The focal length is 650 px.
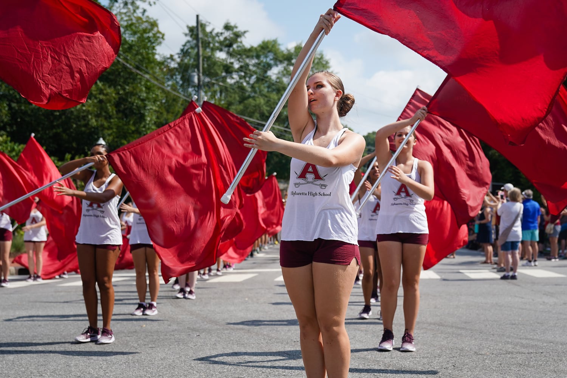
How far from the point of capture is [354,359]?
19.7ft

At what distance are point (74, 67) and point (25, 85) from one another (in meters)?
0.43

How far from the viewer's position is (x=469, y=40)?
4793 mm

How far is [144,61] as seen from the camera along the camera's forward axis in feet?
133

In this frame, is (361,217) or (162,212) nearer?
(162,212)

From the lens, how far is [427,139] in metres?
8.65

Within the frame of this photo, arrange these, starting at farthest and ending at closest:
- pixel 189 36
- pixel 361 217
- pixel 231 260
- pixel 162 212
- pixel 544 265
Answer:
pixel 189 36, pixel 544 265, pixel 231 260, pixel 361 217, pixel 162 212

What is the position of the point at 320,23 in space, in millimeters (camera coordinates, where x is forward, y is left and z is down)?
(4184, -237, -1064)

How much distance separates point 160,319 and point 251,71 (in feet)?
174

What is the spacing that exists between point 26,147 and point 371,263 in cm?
717

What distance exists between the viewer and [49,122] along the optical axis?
34469 millimetres

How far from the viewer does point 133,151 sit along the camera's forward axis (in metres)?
7.36

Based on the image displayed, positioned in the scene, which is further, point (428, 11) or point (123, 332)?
point (123, 332)

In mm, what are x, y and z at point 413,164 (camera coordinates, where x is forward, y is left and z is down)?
(6672, -1329, -250)

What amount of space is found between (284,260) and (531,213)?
1512 centimetres

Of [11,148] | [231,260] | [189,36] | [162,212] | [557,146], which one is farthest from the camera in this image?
[189,36]

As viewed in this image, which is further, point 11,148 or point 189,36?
point 189,36

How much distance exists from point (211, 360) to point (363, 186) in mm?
3846

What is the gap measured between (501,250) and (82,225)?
1247 centimetres

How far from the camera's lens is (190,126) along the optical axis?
26.8ft

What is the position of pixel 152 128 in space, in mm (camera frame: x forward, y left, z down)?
(39000, 7814, -3630)

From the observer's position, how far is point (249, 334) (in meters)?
7.52

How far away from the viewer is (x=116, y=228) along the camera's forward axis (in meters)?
7.12
